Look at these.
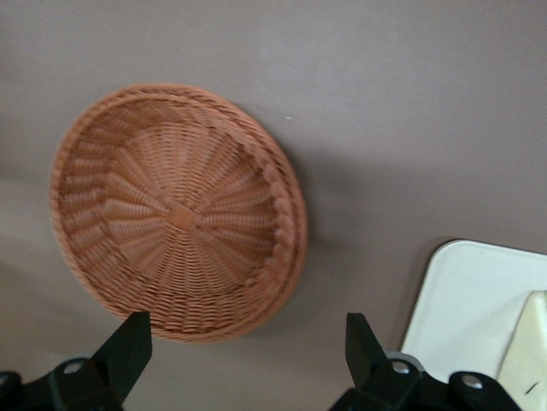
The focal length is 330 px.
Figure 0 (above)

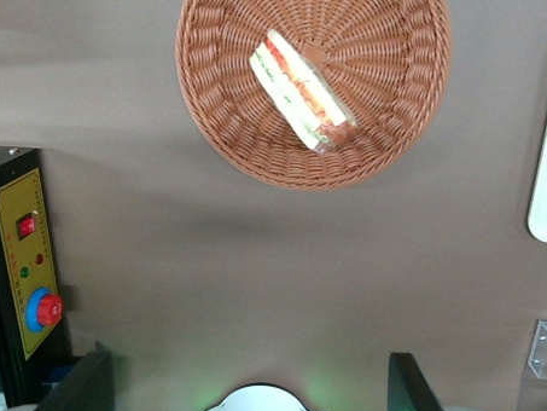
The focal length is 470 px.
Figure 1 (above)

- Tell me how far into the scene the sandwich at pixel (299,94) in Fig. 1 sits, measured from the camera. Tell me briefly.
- Depth: 0.478m.
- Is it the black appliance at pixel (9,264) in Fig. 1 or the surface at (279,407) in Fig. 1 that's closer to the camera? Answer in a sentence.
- The black appliance at pixel (9,264) in Fig. 1 is nearer the lens.
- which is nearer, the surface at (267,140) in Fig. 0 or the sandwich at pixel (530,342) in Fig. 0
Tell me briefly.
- The surface at (267,140) in Fig. 0, I think.
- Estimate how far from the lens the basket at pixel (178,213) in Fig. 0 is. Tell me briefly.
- Roughly 0.397m from the viewpoint.
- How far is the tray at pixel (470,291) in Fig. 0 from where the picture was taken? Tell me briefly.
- Around 0.377m.
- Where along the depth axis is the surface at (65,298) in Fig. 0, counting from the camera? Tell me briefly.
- About 0.480m from the camera.
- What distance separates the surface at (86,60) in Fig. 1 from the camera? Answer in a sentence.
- It's roughly 0.576m from the lens.
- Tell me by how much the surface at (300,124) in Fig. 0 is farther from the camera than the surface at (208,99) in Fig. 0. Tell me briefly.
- 0.048m.
